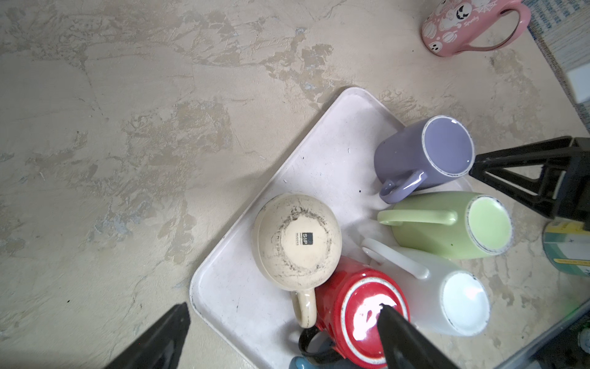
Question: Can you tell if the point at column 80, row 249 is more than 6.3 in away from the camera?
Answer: Yep.

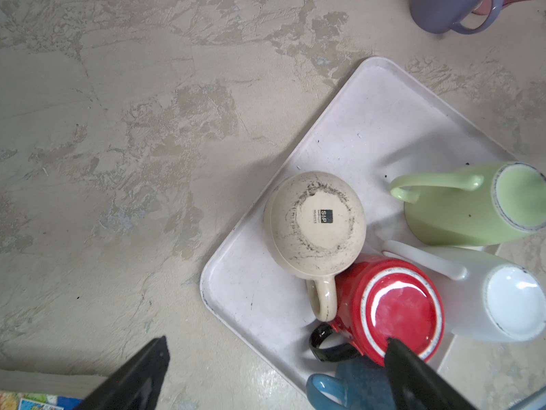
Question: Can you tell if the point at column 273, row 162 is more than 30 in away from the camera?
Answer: Nope.

